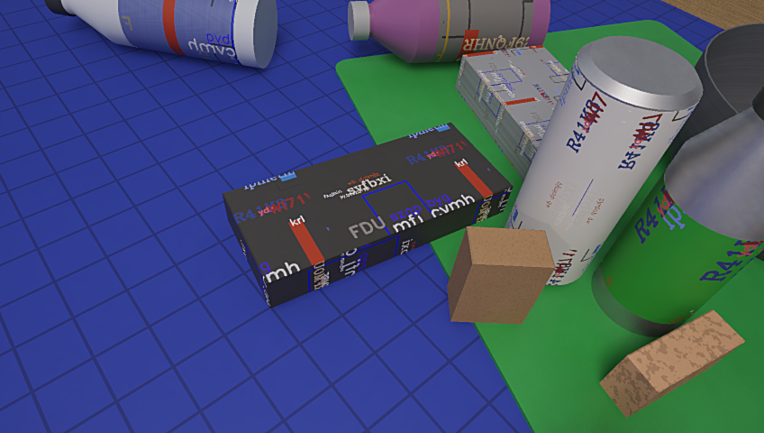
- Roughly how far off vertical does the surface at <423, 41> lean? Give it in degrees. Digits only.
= 1
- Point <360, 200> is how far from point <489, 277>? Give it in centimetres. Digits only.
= 9
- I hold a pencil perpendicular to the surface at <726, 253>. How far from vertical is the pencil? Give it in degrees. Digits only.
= 90
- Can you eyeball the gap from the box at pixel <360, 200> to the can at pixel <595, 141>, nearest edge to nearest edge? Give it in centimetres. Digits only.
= 1
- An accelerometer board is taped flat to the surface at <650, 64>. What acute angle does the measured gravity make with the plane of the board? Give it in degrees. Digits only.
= 90
